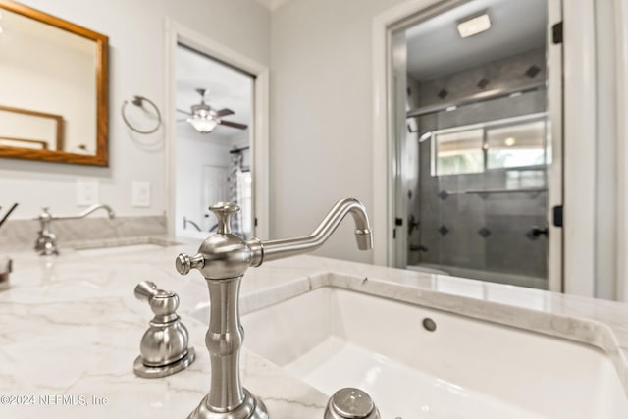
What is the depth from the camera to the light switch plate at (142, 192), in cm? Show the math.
Edges: (141, 180), (141, 207)
Physical span across the line of sight ≈ 12.4 cm
Span in pixels = 207 - 180 = 27 px
Focal length ≈ 290 px
Depth = focal length * physical span / span in pixels = 290 * 12.4 / 27 = 133.2 cm
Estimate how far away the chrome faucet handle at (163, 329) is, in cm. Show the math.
Edges: (152, 281), (151, 378)
Physical span across the line of sight ≈ 10.9 cm
Span in pixels = sqrt((152 - 151)^2 + (378 - 281)^2) = 97 px
Depth = focal length * physical span / span in pixels = 290 * 10.9 / 97 = 32.6 cm
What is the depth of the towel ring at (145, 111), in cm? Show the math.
Edges: (120, 115), (161, 115)
Physical span across the line of sight ≈ 18.6 cm
Span in pixels = 161 - 120 = 41 px
Depth = focal length * physical span / span in pixels = 290 * 18.6 / 41 = 131.6 cm
